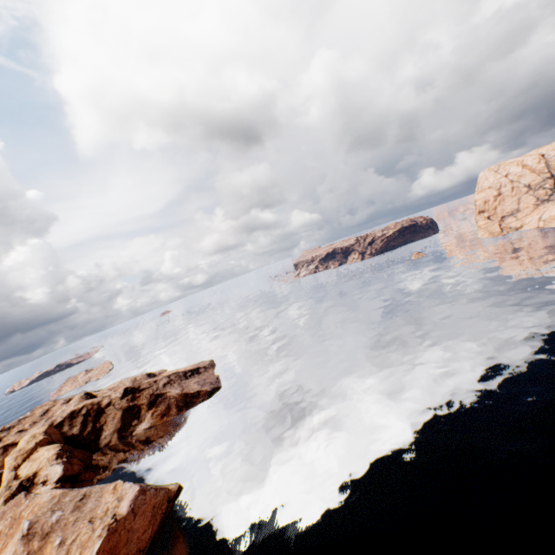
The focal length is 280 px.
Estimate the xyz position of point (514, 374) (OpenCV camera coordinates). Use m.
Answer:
(33.60, 13.70, 39.31)

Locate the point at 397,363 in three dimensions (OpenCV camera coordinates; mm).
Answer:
(22574, 16217, 52156)

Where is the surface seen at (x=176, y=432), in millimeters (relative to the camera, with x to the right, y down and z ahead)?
(-20752, 31795, 57000)

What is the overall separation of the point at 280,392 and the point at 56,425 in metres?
51.3

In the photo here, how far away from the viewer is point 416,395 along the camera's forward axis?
42344mm

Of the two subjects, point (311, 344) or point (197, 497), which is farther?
point (311, 344)

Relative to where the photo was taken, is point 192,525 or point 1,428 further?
point 1,428

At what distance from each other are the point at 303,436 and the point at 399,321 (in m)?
40.4

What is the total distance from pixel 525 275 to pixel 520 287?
8273 millimetres

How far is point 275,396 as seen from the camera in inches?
2223

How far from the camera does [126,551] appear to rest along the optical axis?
29.7 meters

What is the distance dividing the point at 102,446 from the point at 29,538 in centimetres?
3261

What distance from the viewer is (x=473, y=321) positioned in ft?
187

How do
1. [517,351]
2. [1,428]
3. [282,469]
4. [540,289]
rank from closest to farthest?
[282,469] < [517,351] < [540,289] < [1,428]

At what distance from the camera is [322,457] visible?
1471 inches

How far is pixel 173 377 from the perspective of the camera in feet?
238

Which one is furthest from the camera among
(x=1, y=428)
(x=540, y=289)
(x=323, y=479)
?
(x=1, y=428)

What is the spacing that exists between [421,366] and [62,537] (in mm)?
54316

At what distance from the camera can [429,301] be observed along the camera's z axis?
246 feet

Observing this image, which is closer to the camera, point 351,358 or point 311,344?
point 351,358

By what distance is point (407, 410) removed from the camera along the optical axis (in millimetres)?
39938

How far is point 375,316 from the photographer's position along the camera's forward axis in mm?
78375

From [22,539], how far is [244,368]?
48.9 meters
